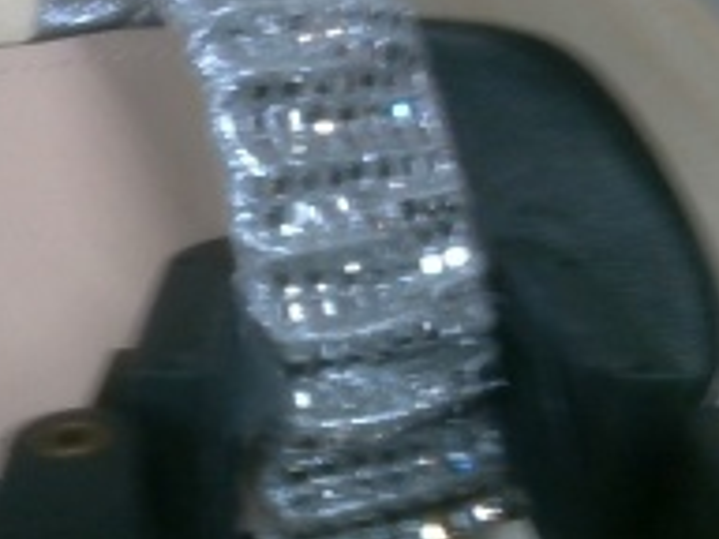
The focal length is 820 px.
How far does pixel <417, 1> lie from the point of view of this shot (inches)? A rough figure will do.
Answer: Approximately 6in.
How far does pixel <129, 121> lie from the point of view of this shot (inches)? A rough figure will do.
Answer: Approximately 5in.
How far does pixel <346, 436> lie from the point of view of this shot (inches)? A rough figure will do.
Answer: Approximately 3in.
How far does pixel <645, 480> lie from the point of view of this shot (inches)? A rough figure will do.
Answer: Approximately 3in.
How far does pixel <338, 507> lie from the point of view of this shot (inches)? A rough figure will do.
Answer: Approximately 3in.
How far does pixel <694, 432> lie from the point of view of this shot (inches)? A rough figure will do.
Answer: Approximately 3in.
